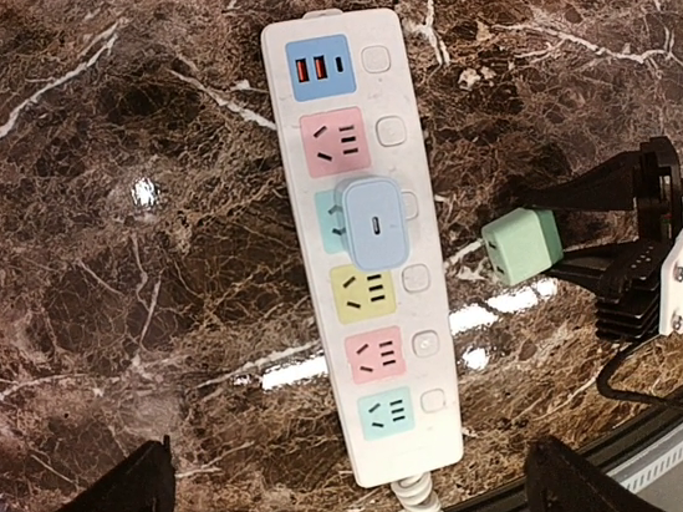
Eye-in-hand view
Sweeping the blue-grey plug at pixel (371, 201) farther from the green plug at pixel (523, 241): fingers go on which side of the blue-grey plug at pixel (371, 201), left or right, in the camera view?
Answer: right
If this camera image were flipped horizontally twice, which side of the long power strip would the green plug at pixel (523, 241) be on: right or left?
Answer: right
